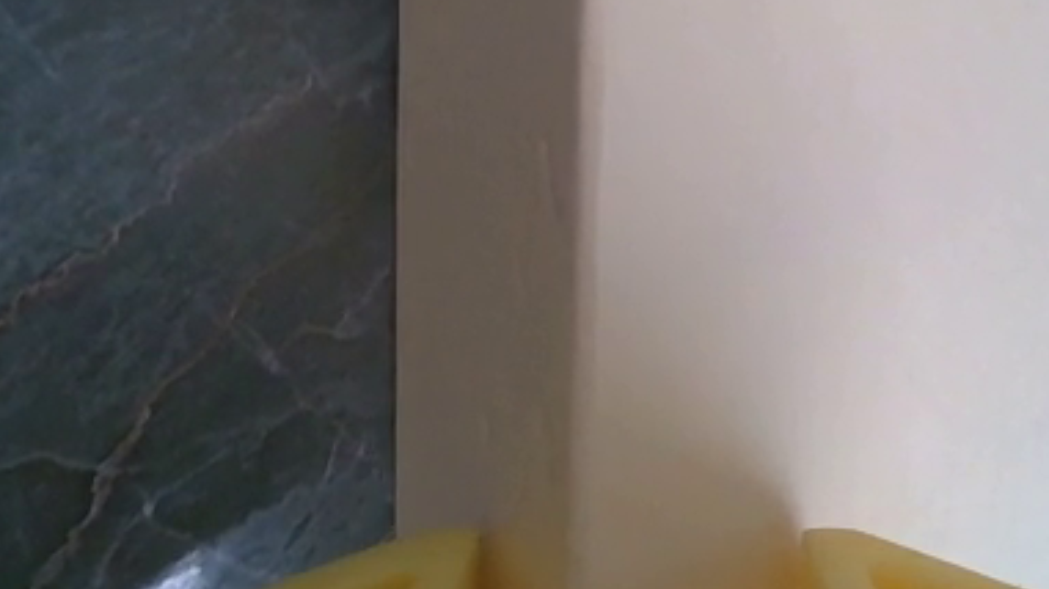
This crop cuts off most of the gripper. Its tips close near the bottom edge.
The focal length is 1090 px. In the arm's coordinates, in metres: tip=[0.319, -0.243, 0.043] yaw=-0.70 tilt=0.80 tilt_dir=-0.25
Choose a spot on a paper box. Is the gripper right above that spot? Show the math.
Paper box: pixel (912, 67)
Going straight down, the gripper lands at: (636, 579)
Offset right in the image ≈ 0.029 m
Offset up in the image ≈ 0.044 m
Image right, in the arm's axes = (cos(yaw), sin(yaw)) = (cos(-0.70), sin(-0.70)) = (0.765, -0.644)
Image up, in the arm's axes = (-sin(yaw), cos(yaw)) = (0.644, 0.765)
Move = offset right × image right + offset up × image up = 0.029 × (0.765, -0.644) + 0.044 × (0.644, 0.765) = (0.051, 0.015) m
New position = tip + move = (0.319, -0.243) + (0.051, 0.015) = (0.370, -0.228) m
Length of the move = √(0.051² + 0.015²) = 0.053 m
Lined up (within 0.02 m)? 0.053 ≥ 0.02, so no
